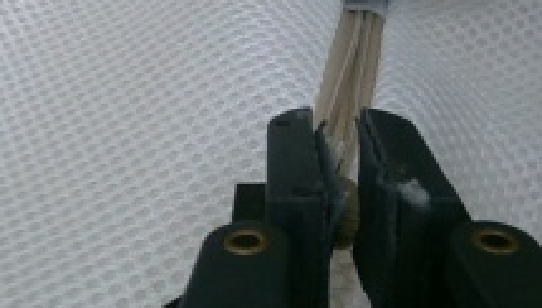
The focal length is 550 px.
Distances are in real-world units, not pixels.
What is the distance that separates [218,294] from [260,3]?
0.417 feet

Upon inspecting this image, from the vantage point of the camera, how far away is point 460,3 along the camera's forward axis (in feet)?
0.524

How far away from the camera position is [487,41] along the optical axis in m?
0.155

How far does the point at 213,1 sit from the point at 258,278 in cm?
13.0

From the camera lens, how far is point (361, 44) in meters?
0.162

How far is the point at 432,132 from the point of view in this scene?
0.481ft

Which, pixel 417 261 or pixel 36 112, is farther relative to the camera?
pixel 36 112

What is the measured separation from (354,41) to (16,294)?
0.377ft

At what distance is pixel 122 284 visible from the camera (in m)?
0.143

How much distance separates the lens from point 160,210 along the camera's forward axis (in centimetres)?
15.0

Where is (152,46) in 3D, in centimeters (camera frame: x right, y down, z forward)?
(-3.7, -3.4, 17.1)

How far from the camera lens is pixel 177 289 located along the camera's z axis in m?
0.141

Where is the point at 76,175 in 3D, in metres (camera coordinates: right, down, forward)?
(-0.054, 0.006, 0.155)

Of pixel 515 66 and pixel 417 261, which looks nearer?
pixel 417 261

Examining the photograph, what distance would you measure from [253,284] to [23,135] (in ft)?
0.395

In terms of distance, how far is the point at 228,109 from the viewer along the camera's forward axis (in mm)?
160

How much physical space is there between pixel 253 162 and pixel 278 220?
0.255 feet

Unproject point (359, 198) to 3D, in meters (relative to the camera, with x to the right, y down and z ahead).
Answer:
(0.015, 0.007, 0.092)

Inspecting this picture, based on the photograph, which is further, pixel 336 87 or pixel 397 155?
pixel 336 87

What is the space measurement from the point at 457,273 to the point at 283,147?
0.106ft

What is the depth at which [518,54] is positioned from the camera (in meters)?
0.152
